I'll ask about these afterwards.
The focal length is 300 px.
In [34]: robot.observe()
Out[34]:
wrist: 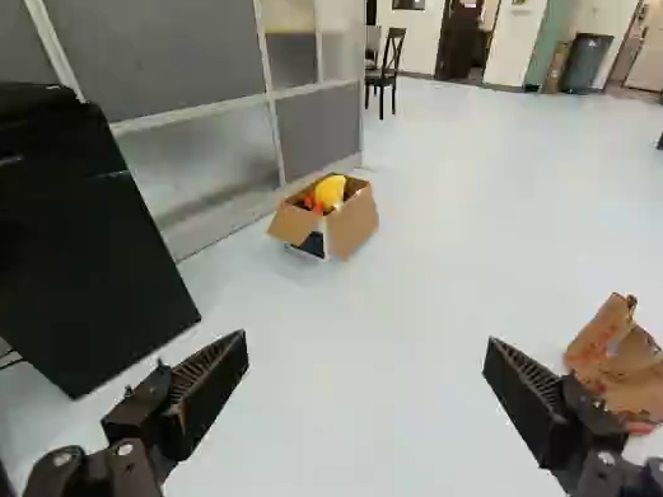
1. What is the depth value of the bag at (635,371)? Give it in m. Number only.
0.76
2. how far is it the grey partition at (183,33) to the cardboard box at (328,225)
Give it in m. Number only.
0.95
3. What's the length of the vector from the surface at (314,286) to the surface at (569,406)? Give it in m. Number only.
1.38
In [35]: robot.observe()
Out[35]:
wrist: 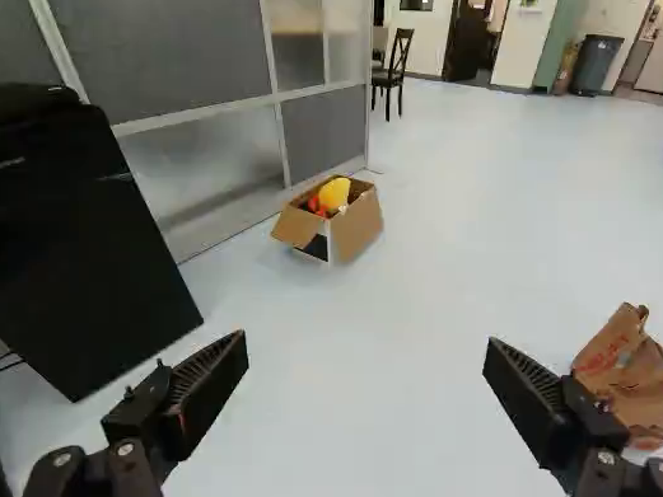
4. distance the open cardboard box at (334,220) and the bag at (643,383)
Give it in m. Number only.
1.24
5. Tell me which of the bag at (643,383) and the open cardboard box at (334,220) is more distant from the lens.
open cardboard box
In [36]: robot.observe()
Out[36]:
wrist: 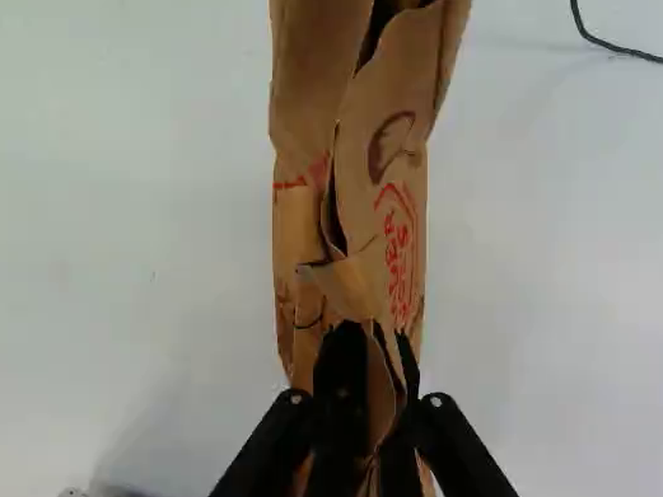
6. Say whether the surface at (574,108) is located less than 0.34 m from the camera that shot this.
Nope
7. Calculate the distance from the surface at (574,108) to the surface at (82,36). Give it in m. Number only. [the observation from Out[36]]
0.90
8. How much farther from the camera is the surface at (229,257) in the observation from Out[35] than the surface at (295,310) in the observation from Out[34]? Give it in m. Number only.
0.35
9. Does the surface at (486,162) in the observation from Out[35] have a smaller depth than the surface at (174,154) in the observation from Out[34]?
Nope
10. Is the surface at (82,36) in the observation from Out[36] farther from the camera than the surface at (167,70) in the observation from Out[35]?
Nope
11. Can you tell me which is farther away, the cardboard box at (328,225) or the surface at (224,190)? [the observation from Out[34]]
surface at (224,190)
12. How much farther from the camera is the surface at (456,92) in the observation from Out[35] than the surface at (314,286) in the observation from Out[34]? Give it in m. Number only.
4.08
